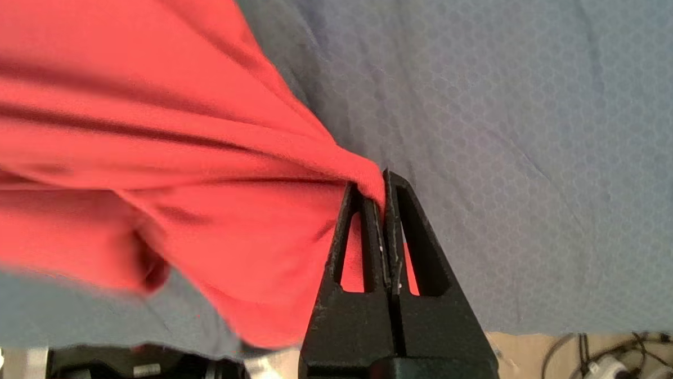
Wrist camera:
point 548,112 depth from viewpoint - 8.4 in
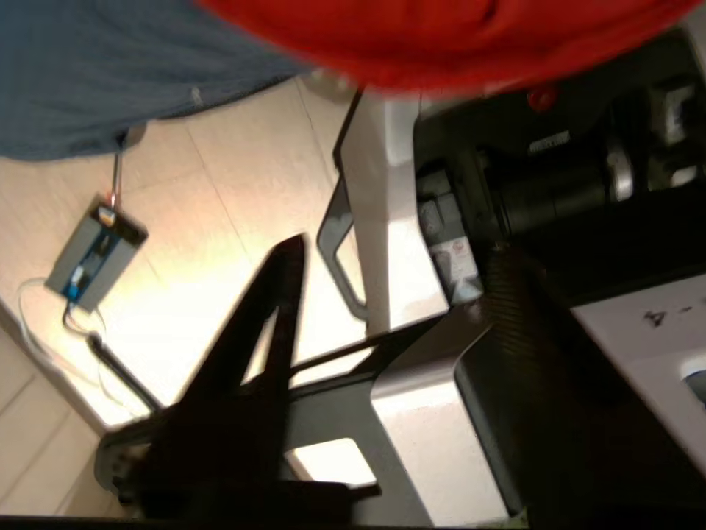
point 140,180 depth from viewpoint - 31.7 in
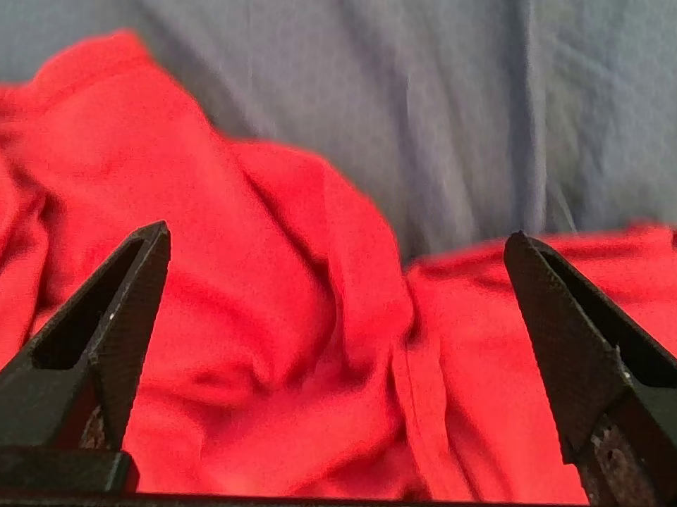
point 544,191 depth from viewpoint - 8.3 in
